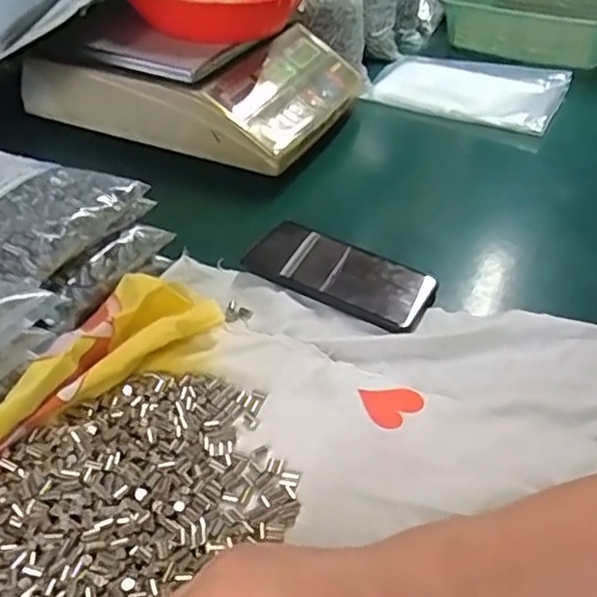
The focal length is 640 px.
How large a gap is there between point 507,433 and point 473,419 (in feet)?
0.083

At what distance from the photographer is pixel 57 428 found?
1.383 ft

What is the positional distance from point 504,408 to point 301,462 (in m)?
0.154

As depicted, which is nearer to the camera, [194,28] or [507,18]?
[194,28]

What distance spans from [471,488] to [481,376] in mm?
102

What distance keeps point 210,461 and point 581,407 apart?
269 millimetres

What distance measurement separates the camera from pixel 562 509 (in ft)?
1.040

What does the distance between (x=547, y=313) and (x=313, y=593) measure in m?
0.362

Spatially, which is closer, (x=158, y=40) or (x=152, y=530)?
(x=152, y=530)

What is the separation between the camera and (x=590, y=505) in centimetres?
32.0

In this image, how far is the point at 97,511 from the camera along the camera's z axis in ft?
1.210

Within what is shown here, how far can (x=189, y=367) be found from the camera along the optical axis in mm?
483

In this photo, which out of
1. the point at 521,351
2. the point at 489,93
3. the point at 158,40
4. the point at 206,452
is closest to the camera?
the point at 206,452

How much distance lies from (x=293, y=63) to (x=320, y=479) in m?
0.562

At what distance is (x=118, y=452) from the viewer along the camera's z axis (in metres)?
0.405

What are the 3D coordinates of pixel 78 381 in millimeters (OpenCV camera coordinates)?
(-147, 57, 436)

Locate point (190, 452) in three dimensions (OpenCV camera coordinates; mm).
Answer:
(-70, 101, 415)

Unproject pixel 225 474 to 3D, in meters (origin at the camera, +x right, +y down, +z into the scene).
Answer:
(-0.047, 0.114, 0.407)

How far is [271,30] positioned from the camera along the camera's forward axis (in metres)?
0.751

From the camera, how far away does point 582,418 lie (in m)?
0.441

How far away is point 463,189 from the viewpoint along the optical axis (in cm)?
84.9

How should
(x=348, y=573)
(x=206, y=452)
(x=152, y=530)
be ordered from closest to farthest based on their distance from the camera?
1. (x=348, y=573)
2. (x=152, y=530)
3. (x=206, y=452)

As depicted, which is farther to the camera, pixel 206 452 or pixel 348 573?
pixel 206 452
